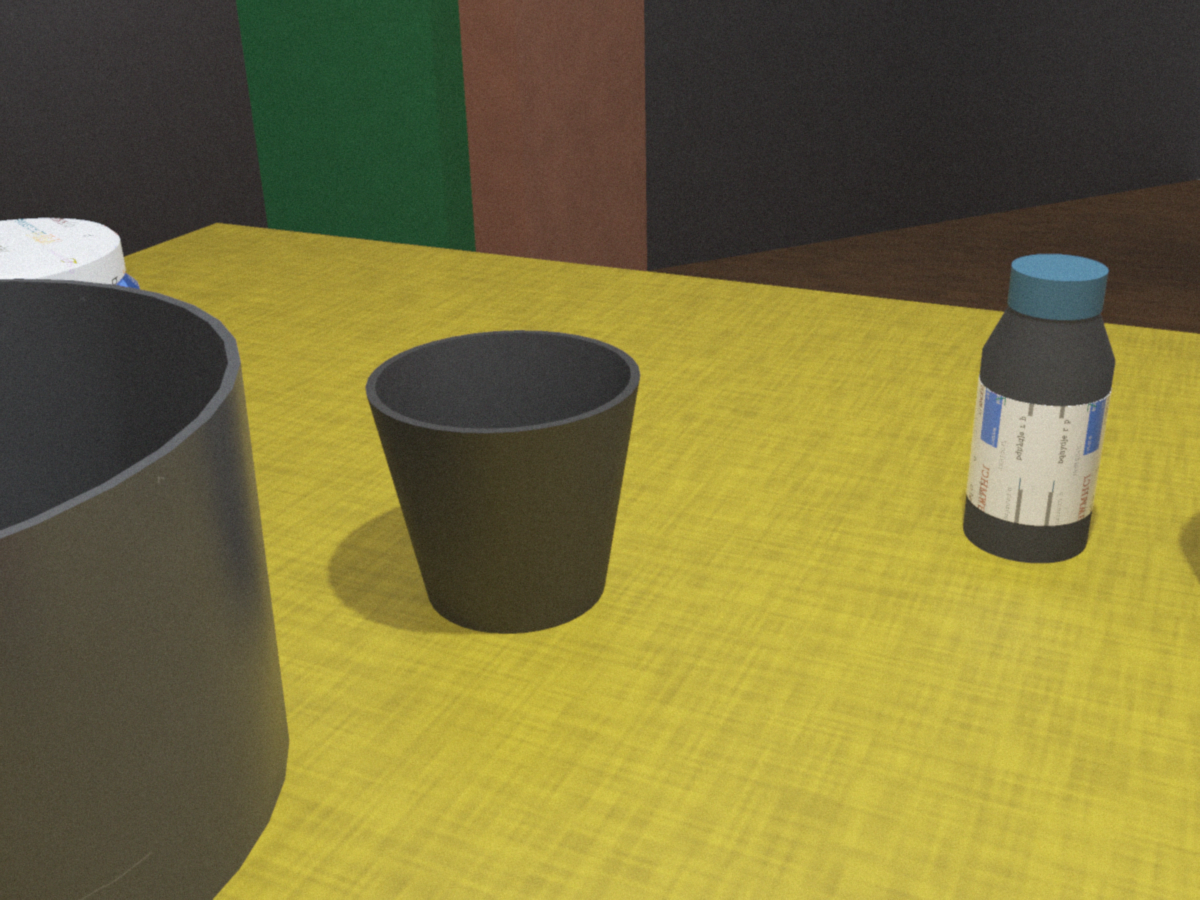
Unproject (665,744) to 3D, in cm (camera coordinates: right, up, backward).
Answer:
(1.8, -8.2, -35.2)

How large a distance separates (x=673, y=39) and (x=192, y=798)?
123.15 inches

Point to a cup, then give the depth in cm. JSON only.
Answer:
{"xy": [508, 490], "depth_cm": 37.2}

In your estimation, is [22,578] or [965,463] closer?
[22,578]

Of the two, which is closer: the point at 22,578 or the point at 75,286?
the point at 22,578

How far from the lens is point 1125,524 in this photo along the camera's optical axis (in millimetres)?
459

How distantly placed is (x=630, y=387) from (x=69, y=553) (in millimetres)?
188

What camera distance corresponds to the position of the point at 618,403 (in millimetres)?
377

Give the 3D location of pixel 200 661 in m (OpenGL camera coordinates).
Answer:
(-0.090, -0.048, -0.284)

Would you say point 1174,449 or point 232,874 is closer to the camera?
point 232,874

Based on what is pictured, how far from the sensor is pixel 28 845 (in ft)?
0.831

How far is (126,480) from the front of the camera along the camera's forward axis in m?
0.251

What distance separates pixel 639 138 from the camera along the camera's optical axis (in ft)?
6.962

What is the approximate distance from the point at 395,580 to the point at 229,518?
0.148 metres

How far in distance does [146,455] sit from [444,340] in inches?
4.11

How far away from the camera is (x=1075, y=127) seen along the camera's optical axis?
3.870 meters

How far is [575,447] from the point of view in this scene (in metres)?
0.371

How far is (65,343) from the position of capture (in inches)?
15.03
